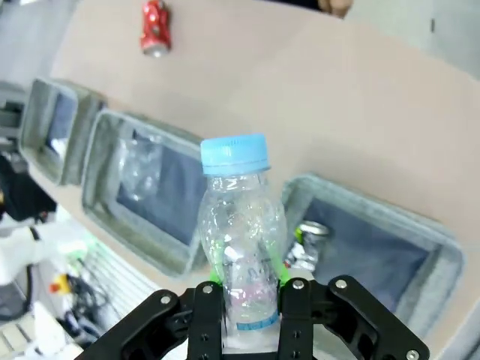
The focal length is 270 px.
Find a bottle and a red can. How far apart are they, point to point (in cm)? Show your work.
Bottle: pixel (241, 228), depth ≈ 10.7 cm
Red can: pixel (155, 41), depth ≈ 46.0 cm
Gap in the image plane ≈ 33.8 cm
Depth gap = 46.0 − 10.7 = 35.3 cm
Total distance = √(gap in the image plane² + depth gap²) = √(33.8² + 35.3²) = 48.9 cm
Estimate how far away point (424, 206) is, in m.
0.352
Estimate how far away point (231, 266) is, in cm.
10.6
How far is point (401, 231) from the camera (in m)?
0.355
